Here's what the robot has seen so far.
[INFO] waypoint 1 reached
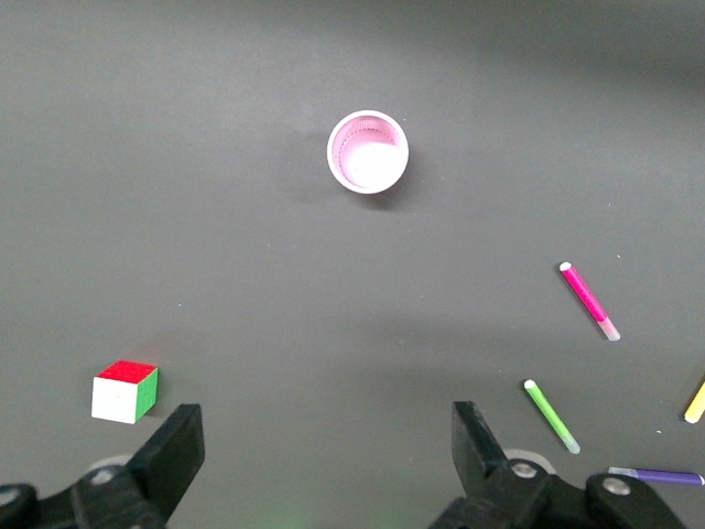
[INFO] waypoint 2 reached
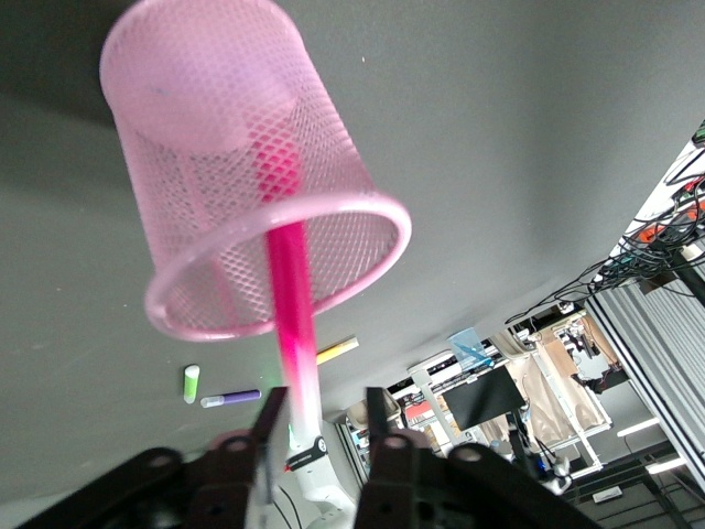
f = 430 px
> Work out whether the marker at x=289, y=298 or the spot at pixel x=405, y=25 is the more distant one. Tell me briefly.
The spot at pixel x=405, y=25 is further away.
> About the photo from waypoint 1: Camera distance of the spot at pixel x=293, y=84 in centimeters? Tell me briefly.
Close to 55.6 cm.
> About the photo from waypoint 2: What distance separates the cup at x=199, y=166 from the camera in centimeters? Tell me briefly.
Looks like 11.3 cm.
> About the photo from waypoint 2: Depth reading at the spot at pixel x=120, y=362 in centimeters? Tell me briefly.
About 39.2 cm from the camera.
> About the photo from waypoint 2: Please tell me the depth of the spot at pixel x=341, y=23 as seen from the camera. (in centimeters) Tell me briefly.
Its depth is about 17.4 cm.
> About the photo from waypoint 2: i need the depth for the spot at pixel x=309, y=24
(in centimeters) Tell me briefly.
Approximately 16.9 cm.
